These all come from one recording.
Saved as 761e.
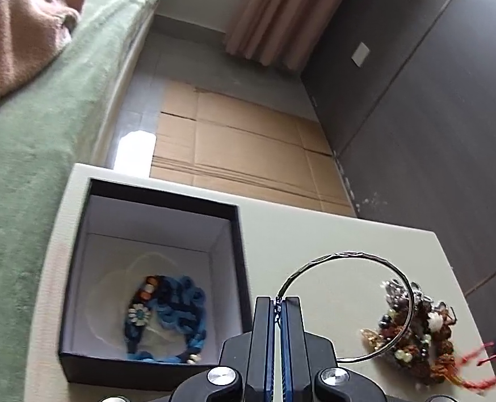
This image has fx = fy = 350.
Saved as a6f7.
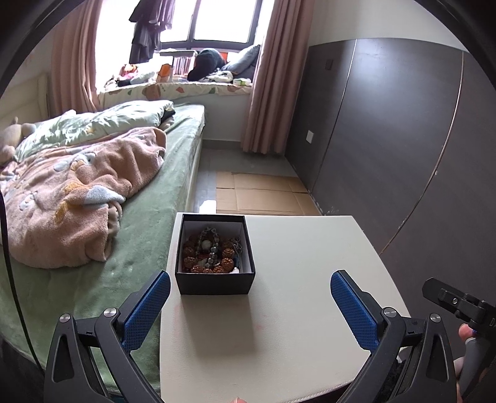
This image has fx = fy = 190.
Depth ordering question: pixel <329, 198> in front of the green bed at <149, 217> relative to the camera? No.
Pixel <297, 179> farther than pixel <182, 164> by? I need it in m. 0.960 metres.
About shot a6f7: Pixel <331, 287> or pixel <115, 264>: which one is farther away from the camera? Pixel <115, 264>.
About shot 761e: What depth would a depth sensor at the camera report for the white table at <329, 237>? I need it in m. 0.344 metres.
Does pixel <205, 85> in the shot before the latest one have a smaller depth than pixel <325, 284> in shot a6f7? No.
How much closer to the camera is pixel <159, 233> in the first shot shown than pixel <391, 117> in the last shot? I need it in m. 0.338 metres.
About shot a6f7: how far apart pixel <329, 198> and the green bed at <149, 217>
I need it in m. 1.050 metres.
